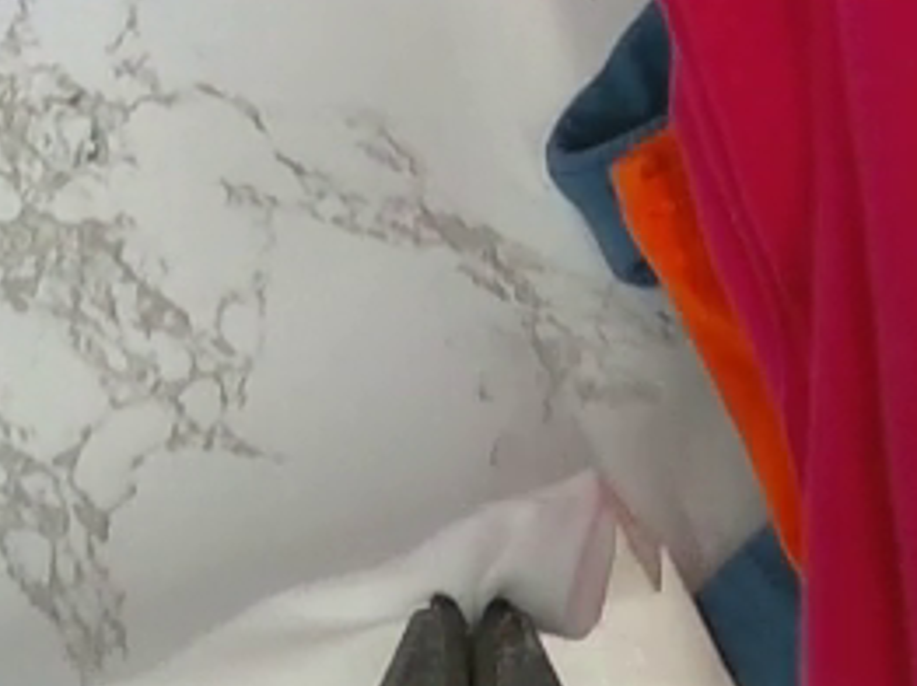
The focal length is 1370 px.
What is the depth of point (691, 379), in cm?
25.1
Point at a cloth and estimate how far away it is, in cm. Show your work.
Position in the image: (652, 169)
Edges: (638, 146), (788, 557)
Size in the image = √((788 − 638)² + (557 − 146)²) = 438 px
True size ≈ 6.8 cm
Distance from the camera = focal length × true size / size in the image = 1370 × 6.8 / 438 = 21.3 cm
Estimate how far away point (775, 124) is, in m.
0.165
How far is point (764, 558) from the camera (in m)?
0.234
